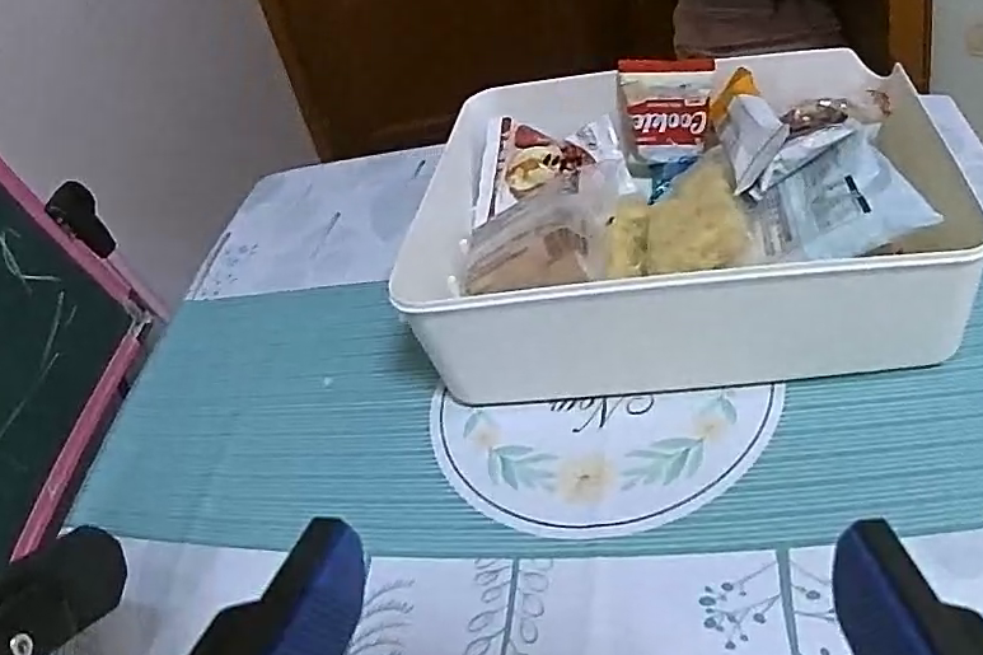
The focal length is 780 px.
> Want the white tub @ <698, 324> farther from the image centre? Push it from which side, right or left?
Left.
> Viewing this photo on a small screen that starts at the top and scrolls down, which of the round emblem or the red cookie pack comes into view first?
The red cookie pack.
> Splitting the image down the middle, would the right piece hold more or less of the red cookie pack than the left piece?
More.
